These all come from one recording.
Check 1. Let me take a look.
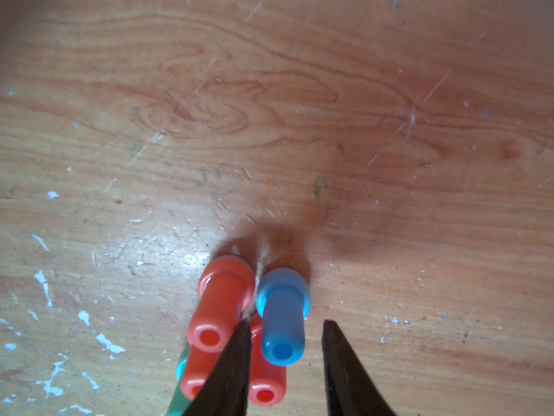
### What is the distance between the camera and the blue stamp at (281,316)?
About 9cm from the camera.

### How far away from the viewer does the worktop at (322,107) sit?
It's about 10cm away.

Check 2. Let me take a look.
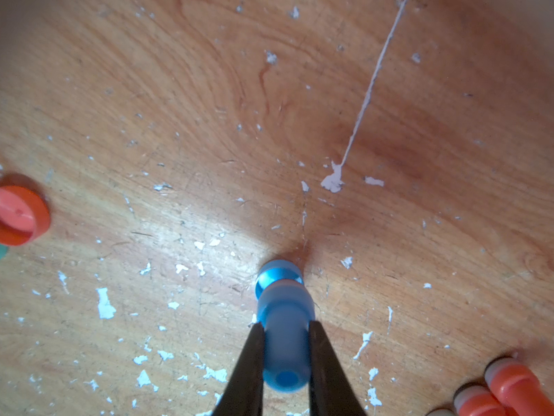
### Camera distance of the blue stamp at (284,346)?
That's 8cm.

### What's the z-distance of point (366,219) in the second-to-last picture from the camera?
Around 11cm.

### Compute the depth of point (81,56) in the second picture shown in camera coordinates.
It's 10cm away.

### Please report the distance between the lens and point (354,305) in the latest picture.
Maybe 14cm.

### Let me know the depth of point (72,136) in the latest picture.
Close to 11cm.

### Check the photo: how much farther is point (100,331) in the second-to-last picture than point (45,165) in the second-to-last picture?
3cm.

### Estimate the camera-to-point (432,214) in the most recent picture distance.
12cm.

